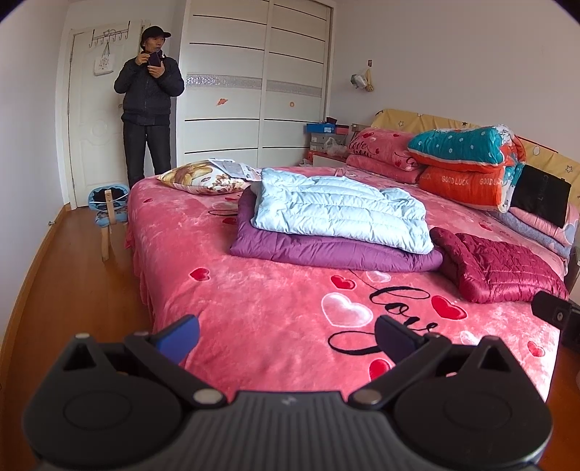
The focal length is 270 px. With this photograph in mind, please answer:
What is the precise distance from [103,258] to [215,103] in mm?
1512

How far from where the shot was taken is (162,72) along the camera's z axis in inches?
51.10

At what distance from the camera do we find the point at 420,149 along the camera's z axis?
1357mm

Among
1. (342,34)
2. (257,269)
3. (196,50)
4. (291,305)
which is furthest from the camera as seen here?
(342,34)

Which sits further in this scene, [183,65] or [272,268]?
[183,65]

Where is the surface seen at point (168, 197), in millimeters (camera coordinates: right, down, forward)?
(-405, -196, 846)

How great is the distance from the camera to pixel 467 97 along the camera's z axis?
4.501ft

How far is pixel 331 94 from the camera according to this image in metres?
2.411

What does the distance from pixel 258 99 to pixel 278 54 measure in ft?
1.690

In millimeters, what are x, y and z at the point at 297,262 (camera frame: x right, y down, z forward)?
(19, 15, 546)

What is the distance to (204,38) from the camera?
5.271 feet

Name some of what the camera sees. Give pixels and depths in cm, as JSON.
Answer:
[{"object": "patterned pillow", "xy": [203, 178], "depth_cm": 88.5}, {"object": "person", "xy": [149, 101], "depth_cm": 141.2}, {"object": "folded dark red quilted jacket", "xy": [500, 268], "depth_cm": 49.3}, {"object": "folded purple jacket", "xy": [326, 254], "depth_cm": 54.6}, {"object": "folded light blue quilted jacket", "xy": [337, 210], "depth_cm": 54.8}]

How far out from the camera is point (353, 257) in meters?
0.547

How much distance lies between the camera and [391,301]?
48.1 cm

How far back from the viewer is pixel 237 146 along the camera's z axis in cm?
224.4

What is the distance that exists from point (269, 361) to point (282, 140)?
8.106 ft

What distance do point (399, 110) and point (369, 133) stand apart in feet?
1.654

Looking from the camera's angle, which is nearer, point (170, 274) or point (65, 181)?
point (170, 274)
